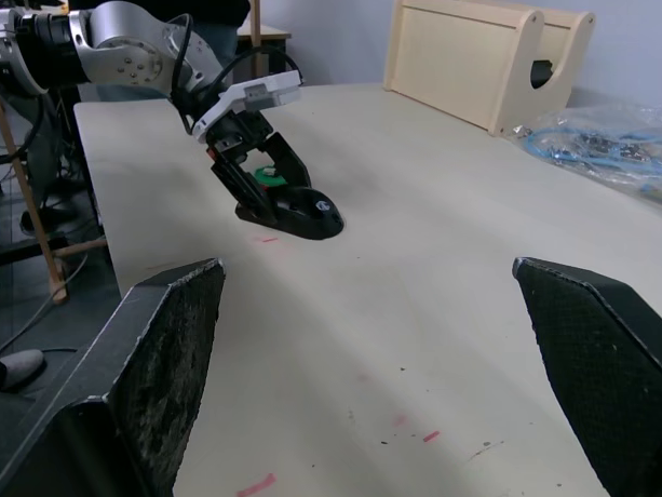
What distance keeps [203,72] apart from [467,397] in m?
0.341

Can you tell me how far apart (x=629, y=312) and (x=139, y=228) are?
15.32 inches

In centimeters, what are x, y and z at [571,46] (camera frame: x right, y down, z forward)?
(36.5, -30.5, 62.9)

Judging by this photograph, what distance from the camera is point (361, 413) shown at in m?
0.244

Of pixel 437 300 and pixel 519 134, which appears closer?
pixel 437 300

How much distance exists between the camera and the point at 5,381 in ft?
3.505

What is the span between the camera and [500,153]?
0.620m

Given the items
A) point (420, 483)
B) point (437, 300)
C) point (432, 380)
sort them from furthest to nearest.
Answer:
point (437, 300) > point (432, 380) > point (420, 483)

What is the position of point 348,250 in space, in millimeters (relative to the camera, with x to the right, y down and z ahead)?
(16, 1, 382)

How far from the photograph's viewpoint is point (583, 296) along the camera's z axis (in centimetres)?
7.7

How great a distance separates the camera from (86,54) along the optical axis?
13.63 inches

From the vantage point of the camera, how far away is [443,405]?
0.823 feet

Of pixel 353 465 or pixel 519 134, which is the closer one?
pixel 353 465

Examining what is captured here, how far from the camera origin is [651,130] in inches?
24.31

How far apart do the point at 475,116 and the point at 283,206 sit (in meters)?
0.516

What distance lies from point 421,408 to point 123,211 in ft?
1.078

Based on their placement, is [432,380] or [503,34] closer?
[432,380]

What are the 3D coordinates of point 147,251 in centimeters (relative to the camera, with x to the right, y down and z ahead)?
(-15.6, 0.2, 35.8)

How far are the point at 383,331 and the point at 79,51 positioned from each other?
1.099ft

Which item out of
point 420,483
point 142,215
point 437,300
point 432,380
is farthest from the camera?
point 142,215

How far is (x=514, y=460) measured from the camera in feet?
0.734

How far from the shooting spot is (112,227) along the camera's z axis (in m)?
0.385

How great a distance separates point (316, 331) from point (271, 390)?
5.7 centimetres
